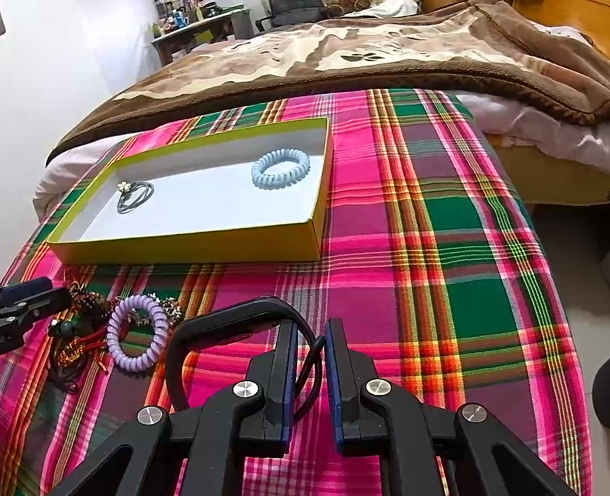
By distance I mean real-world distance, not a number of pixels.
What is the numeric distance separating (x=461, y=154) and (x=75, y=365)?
362 millimetres

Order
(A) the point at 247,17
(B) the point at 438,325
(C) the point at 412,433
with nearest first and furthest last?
(C) the point at 412,433, (B) the point at 438,325, (A) the point at 247,17

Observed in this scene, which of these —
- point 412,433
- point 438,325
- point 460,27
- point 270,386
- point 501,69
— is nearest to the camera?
point 412,433

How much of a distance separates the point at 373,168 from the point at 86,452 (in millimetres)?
305

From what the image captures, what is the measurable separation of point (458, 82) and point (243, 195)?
0.441 metres

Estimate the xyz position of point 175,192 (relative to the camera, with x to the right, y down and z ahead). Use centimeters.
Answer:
(-13.2, -5.6, 29.4)

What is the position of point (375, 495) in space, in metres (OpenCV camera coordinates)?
(0.030, 0.106, 0.100)

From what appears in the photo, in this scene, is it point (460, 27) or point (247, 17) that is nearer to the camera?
point (460, 27)

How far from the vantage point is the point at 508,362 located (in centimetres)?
12.6

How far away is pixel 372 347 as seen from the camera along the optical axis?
0.152m

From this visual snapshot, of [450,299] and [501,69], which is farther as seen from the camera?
[501,69]

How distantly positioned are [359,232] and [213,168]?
7.18 inches

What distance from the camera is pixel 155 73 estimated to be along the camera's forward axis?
1046 millimetres

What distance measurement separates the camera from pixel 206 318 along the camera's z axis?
0.386 ft

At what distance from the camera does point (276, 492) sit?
107mm

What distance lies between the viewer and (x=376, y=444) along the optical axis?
6.3 centimetres

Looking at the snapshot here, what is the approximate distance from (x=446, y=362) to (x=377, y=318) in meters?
0.045

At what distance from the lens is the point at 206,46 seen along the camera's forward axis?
4.781 ft

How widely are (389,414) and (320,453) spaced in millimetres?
74

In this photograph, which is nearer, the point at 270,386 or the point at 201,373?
the point at 270,386

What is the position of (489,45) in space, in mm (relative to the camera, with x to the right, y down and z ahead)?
(701, -772, 841)

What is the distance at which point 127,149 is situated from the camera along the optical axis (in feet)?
1.446

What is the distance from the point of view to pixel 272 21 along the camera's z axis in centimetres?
198.1
